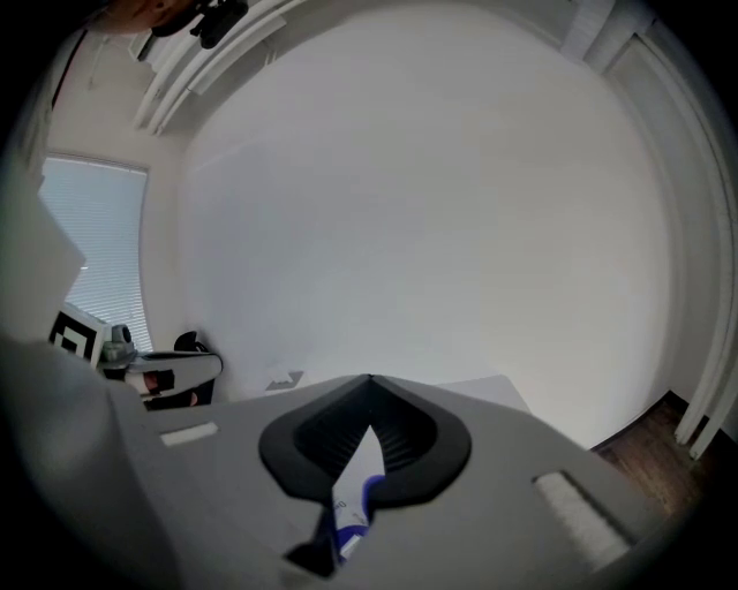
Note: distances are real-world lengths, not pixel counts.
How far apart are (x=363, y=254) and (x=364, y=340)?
25.3 centimetres

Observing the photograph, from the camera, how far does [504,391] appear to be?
352 millimetres

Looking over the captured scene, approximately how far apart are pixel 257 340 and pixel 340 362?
379mm

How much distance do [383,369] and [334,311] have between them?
231mm

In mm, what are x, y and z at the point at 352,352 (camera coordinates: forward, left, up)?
(523, 66, -188)

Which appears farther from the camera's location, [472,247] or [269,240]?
[269,240]

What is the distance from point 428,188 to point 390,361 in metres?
0.498

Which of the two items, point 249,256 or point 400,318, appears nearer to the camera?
point 400,318

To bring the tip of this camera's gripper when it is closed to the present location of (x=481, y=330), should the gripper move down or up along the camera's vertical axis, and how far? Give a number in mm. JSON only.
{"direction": "down", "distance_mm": 50}

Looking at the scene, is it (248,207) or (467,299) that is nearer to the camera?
(467,299)

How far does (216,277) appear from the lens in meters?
0.665

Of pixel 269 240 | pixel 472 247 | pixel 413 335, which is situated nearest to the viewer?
pixel 472 247

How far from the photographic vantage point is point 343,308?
1.682 feet

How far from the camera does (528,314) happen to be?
0.378 m

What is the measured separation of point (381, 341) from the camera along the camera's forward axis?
495 mm

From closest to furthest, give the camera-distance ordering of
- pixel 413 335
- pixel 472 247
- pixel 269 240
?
pixel 472 247 < pixel 413 335 < pixel 269 240

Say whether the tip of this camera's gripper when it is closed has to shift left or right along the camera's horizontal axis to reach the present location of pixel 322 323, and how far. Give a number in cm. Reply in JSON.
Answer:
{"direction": "left", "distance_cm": 15.7}

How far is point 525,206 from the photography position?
1.143 feet

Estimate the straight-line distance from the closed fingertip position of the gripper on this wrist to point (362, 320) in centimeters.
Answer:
39.7

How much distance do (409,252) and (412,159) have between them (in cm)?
26.8

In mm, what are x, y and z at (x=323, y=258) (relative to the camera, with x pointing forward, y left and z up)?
(510, 152, 101)

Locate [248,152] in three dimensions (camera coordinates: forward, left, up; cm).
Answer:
(55.3, 56.1, 62.5)

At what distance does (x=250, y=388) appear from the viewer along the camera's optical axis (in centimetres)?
67.4

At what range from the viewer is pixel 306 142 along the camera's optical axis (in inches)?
18.90

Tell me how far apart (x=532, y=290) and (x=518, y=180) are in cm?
30.4

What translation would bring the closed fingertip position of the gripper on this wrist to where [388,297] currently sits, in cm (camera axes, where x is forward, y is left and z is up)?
(36.8, -4.7, 3.7)

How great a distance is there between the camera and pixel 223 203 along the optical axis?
0.615m
